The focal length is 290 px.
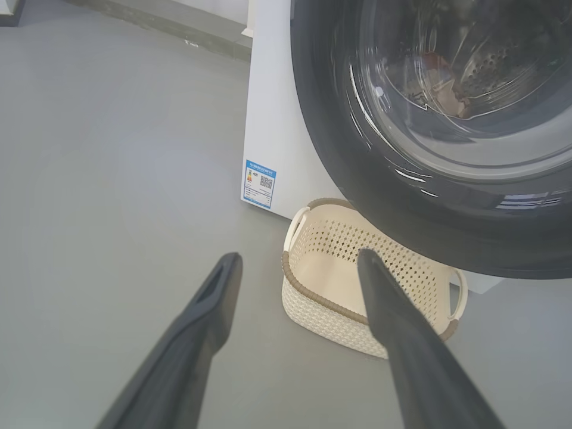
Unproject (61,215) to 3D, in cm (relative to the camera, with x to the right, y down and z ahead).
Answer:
(-41.4, 0.3, 55.8)

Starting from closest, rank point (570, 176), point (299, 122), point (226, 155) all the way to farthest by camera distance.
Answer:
point (570, 176) → point (299, 122) → point (226, 155)

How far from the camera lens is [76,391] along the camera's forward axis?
0.378 metres

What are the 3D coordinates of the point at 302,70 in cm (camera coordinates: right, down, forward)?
(2.3, -19.6, 39.1)

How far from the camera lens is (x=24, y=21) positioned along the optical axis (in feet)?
3.706

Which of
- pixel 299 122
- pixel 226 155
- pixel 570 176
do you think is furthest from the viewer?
pixel 226 155

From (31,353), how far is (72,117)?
604mm

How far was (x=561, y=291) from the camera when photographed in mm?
659

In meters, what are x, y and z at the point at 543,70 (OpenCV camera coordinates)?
(0.338, -0.189, 0.345)

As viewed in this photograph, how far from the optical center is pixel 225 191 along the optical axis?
681mm

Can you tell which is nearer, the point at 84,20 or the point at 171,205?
the point at 171,205

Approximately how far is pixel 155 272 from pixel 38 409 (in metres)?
0.220

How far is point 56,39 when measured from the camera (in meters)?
1.062

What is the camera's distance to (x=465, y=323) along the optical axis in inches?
21.61

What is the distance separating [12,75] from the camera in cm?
84.7

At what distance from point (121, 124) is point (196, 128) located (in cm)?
18.7

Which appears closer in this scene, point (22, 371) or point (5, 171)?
point (22, 371)

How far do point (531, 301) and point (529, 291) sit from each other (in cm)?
3.0

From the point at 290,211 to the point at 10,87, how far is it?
859 mm

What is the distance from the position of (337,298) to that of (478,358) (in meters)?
0.275

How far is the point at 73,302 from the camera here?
0.457 metres

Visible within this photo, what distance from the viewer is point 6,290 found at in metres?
0.450
